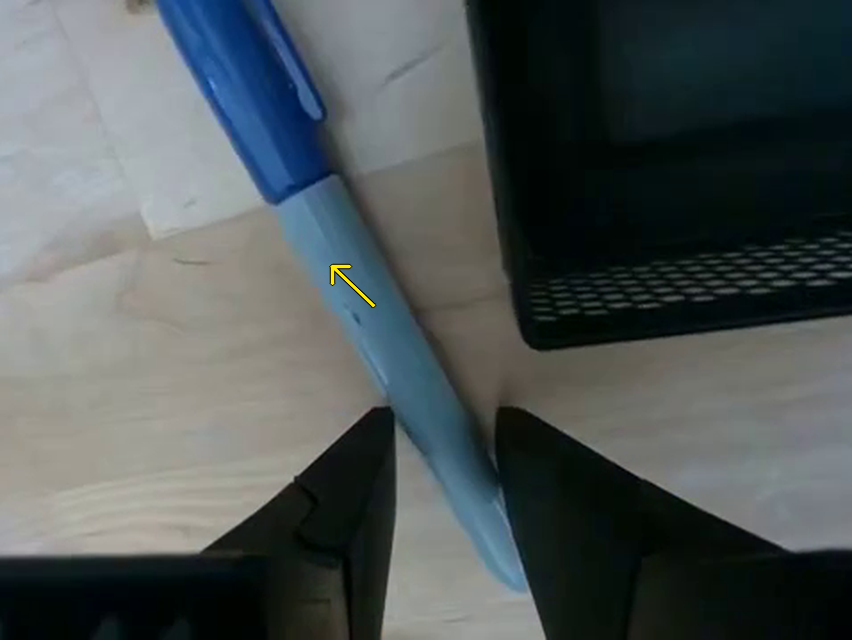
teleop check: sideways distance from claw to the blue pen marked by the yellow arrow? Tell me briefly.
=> Probably 0.020 metres to the left.
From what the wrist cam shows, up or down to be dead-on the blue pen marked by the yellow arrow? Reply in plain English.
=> Up, toward the blue pen marked by the yellow arrow.
